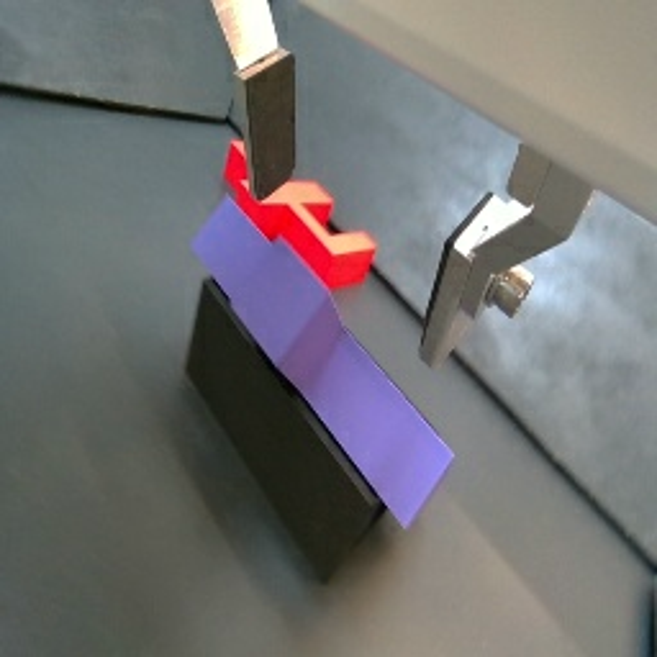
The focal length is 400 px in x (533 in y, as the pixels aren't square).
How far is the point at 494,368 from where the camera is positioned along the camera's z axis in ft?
1.182

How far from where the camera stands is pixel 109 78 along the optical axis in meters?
0.396

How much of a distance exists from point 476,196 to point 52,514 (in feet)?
1.321

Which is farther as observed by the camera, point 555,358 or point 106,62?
point 106,62

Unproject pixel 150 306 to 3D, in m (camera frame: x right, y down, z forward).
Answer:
(-0.108, -0.012, 0.255)

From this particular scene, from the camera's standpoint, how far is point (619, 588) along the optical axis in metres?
0.271

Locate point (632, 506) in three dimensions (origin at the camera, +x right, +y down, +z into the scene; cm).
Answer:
(24.2, 10.3, 31.0)

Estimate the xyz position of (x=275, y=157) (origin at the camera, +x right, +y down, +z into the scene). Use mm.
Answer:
(-17, -51, 156)

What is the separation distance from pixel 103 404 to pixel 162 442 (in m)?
0.033

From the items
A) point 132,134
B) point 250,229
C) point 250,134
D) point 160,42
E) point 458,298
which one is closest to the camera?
point 458,298

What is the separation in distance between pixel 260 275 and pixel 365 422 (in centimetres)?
6.4

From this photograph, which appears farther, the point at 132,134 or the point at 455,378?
the point at 132,134

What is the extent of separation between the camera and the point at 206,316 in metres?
0.211

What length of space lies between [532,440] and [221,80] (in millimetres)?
463

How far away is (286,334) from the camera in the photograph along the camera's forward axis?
155mm

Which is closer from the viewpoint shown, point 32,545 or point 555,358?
point 32,545

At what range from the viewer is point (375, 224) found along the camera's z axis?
42.7 cm

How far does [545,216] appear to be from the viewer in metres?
0.086

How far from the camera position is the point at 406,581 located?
207 mm

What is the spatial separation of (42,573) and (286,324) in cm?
11.2

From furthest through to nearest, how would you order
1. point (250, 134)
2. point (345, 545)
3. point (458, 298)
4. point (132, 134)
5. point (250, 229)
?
point (132, 134) > point (250, 229) > point (345, 545) > point (250, 134) > point (458, 298)

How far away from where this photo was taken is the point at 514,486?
0.965 feet

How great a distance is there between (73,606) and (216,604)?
5.2 centimetres
